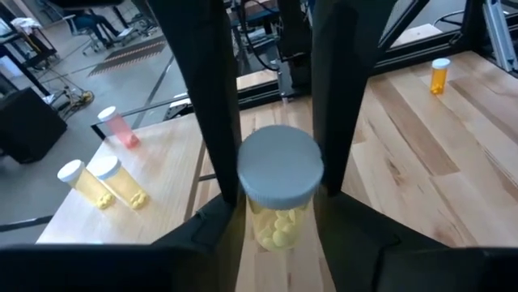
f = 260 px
Guess how far the yellow bottle located at x=278, y=191 is from the lens. [cm] 7.7 cm
Determine the left-right offset of the yellow bottle located at x=278, y=191 from the fingertips. [cm] 0.5 cm left
wrist camera: gripper needs up or down to point at the yellow bottle located at x=278, y=191? Up
